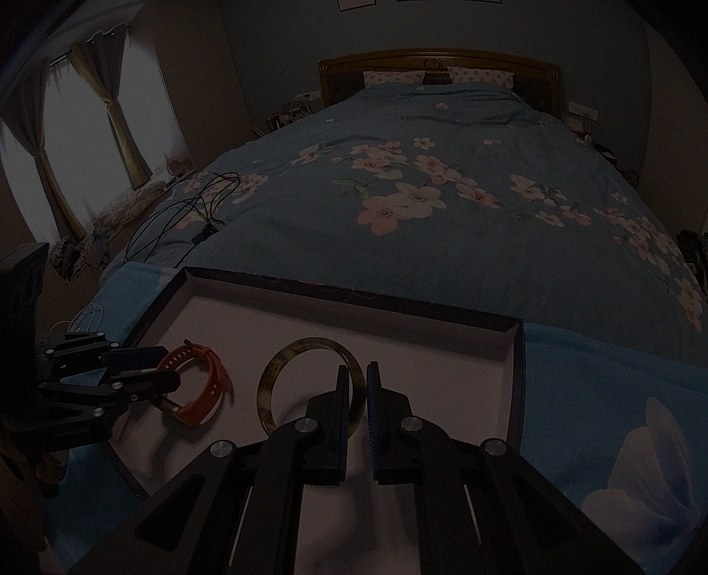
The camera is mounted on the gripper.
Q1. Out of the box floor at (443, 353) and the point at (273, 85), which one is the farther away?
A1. The point at (273, 85), by depth.

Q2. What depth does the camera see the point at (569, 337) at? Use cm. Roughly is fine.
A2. Its depth is about 14 centimetres.

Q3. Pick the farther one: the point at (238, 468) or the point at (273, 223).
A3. The point at (273, 223) is the more distant one.

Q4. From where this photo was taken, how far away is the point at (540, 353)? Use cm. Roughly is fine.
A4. It's about 15 centimetres away.

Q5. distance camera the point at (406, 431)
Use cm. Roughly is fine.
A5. About 7 centimetres.

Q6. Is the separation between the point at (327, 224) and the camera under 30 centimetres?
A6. no

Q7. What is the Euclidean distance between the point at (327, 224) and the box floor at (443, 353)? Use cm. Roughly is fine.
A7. Just about 29 centimetres.

